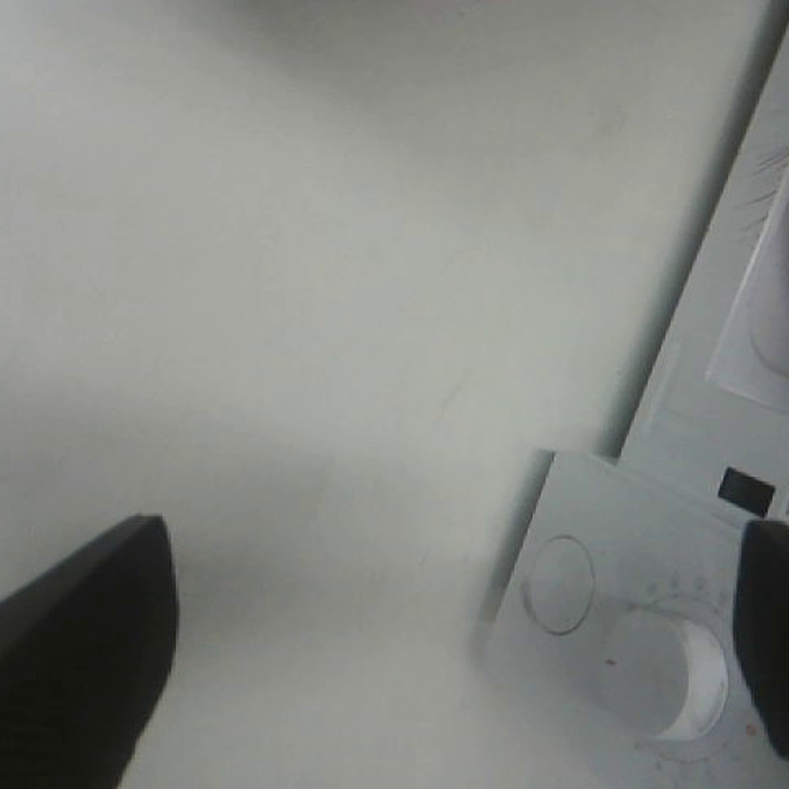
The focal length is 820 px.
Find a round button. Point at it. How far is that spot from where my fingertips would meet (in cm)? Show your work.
Where the fingertips would meet: pixel (458, 576), depth: about 12.0 cm
Round button: pixel (561, 582), depth: about 32.0 cm
Forward = object depth - fingertip depth = 32.0 - 12.0 = 20.0 cm
Right of the fingertips: about 4.0 cm
Down from the fingertips: about 5.4 cm
Straight-line distance = sqrt(forward^2 + right^2 + down^2) = sqrt(20.0^2 + 4.0^2 + 5.4^2) = 21.1 cm
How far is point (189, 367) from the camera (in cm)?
26.9
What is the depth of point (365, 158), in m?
0.28
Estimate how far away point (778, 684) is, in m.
0.11
